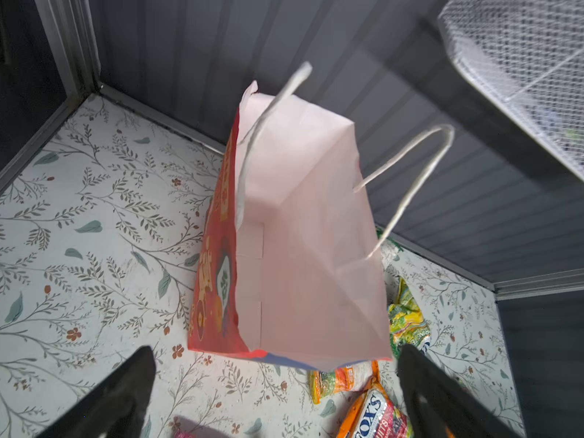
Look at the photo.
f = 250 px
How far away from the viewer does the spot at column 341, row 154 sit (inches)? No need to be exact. About 11 inches
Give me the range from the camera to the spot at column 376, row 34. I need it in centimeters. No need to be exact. About 32 centimeters
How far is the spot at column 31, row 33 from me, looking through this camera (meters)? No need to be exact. About 0.30 meters
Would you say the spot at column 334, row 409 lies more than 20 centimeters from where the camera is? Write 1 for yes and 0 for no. 1
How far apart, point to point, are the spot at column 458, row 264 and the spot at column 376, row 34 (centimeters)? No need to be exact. About 69 centimeters
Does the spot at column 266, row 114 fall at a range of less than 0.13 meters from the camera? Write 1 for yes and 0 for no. 0
